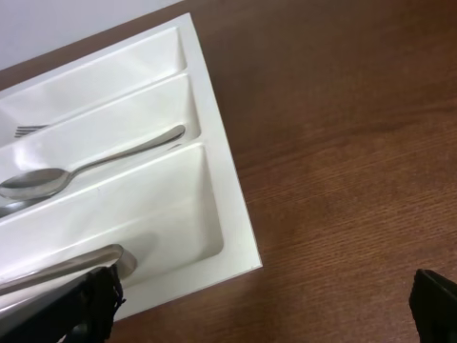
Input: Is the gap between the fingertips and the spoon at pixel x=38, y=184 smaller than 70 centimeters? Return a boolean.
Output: true
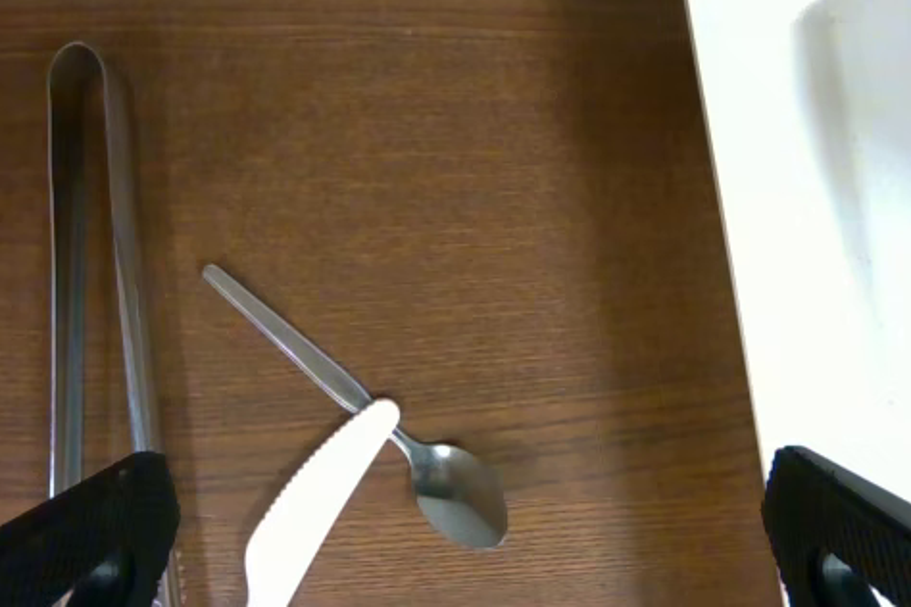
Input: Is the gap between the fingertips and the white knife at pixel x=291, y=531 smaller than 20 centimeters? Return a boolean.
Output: true
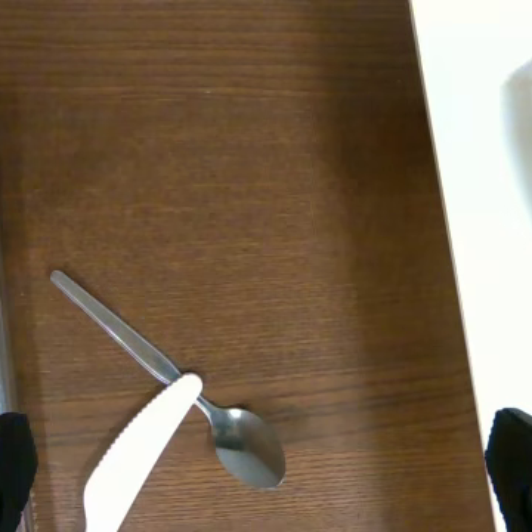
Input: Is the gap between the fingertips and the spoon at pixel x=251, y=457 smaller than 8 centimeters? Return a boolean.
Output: false
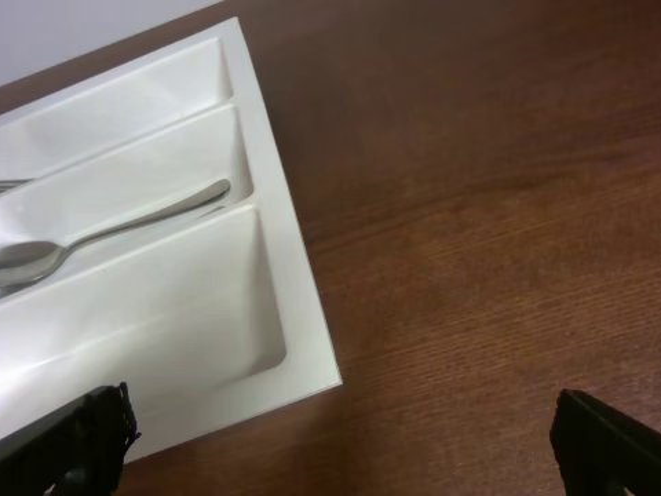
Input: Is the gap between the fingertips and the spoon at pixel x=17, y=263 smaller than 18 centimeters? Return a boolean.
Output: false
